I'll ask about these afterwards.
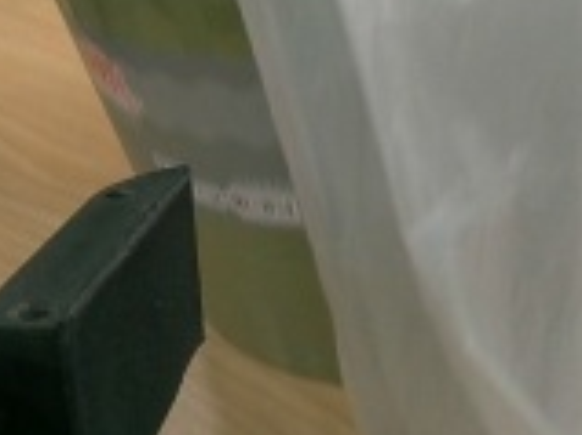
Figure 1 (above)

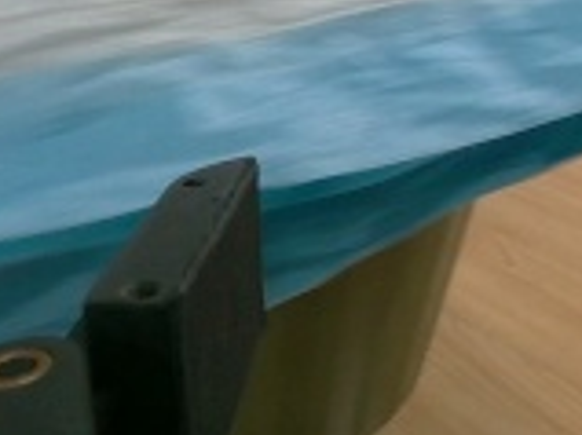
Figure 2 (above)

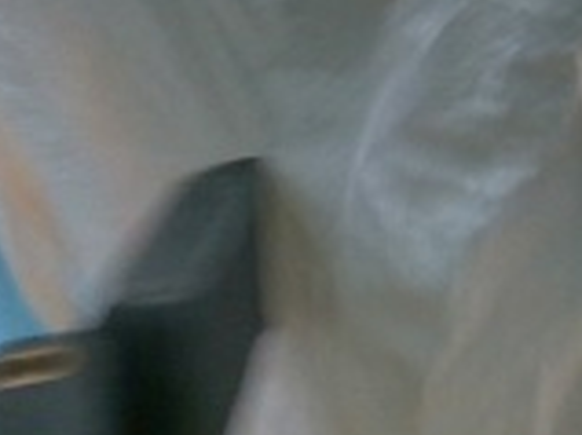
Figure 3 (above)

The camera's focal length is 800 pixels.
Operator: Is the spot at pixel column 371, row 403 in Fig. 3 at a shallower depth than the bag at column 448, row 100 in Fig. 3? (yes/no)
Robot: No.
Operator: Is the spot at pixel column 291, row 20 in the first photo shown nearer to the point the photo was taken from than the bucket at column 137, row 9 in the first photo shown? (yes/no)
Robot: Yes.
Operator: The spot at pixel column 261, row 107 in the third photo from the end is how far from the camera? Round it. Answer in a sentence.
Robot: The camera is 0.19 m from the spot at pixel column 261, row 107 in the third photo from the end.
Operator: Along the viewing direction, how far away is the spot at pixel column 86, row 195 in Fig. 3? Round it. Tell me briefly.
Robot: Depth: 0.11 m.
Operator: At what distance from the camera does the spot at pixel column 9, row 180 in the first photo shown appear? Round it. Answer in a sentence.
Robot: It's about 0.38 m away.
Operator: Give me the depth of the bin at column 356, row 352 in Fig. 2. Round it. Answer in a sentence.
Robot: It's roughly 0.25 m from the lens.
